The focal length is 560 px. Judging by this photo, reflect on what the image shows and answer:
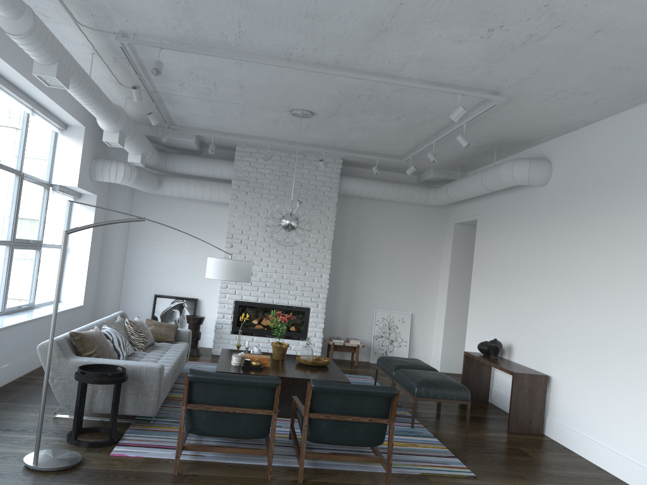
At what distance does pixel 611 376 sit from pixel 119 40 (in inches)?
200

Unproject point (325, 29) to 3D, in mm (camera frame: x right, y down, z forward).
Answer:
(16, -1566, 4114)

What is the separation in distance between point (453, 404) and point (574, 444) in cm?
169

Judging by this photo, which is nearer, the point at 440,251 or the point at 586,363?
the point at 586,363

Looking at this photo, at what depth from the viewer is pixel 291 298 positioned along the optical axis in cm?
863

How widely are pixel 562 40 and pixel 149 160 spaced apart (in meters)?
5.78

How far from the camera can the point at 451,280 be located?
9188mm

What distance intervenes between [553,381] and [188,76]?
15.9 ft

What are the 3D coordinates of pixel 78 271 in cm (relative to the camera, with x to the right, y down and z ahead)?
(-347, 42, 795)

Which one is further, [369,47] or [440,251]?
[440,251]

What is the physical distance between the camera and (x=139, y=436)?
14.4ft

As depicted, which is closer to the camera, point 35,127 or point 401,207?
point 401,207

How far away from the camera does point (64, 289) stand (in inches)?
312

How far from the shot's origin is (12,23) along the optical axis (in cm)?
350

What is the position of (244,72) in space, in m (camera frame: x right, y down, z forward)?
(-0.74, -1.60, 5.26)

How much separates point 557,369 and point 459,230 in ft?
12.4

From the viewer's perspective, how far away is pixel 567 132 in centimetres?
606

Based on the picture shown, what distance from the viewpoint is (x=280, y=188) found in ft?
28.4

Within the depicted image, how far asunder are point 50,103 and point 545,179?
18.1ft

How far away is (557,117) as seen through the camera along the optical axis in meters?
5.58

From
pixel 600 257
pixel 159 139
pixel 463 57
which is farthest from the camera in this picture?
pixel 159 139

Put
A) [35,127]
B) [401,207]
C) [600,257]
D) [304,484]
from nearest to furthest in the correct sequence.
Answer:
[304,484] < [600,257] < [401,207] < [35,127]

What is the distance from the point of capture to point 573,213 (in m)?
5.82
